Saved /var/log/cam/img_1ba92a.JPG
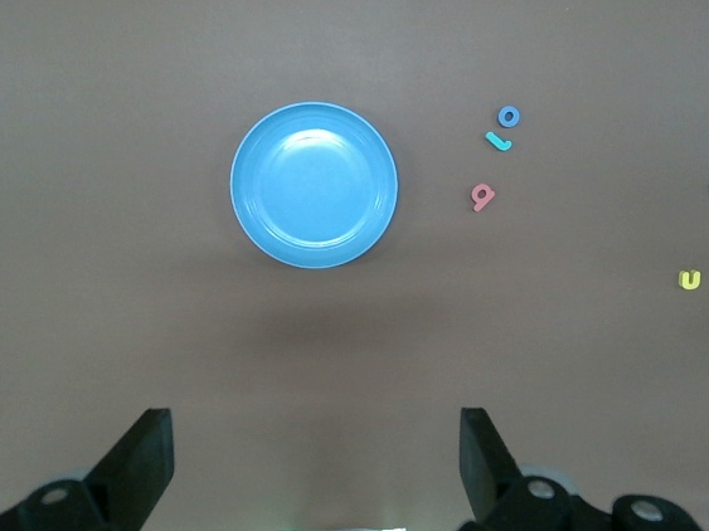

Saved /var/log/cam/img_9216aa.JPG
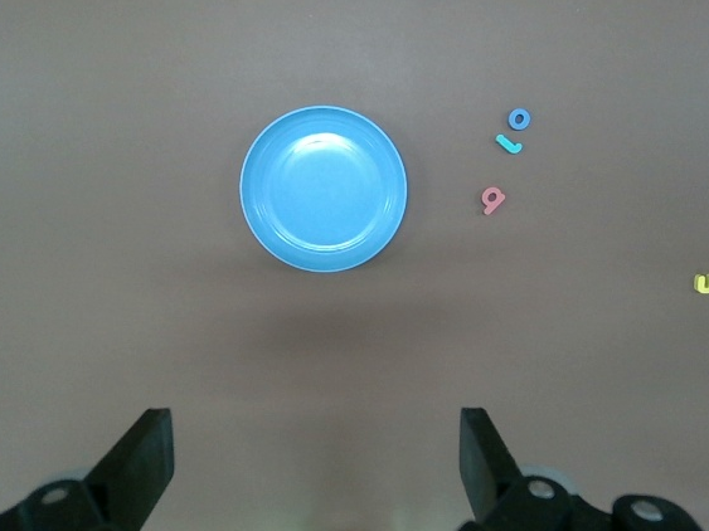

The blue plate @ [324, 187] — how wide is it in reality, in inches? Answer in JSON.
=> {"result_in": 7.8}
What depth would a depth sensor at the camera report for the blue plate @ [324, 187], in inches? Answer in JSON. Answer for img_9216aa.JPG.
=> {"result_in": 23.5}
